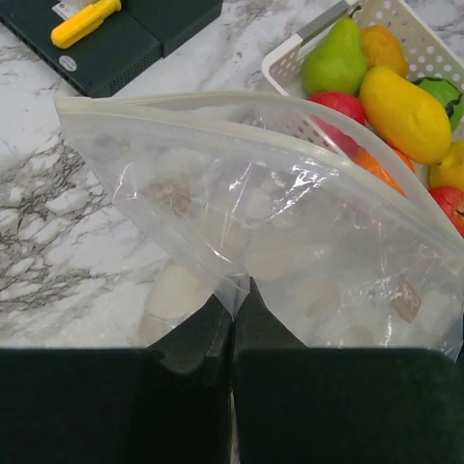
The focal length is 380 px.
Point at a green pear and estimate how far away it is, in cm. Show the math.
Pixel: (335, 65)
Opposite edges: (306, 56), (363, 56)
Apparent size = 363 - 306 = 57 px
True size ~ 6.3 cm
Distance from the camera = focal length * true size / apparent size = 380 * 6.3 / 57 = 42.0 cm
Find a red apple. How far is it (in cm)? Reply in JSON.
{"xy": [453, 202], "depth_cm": 40.5}
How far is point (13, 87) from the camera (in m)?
0.390
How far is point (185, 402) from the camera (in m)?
0.048
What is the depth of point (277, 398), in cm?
3.1
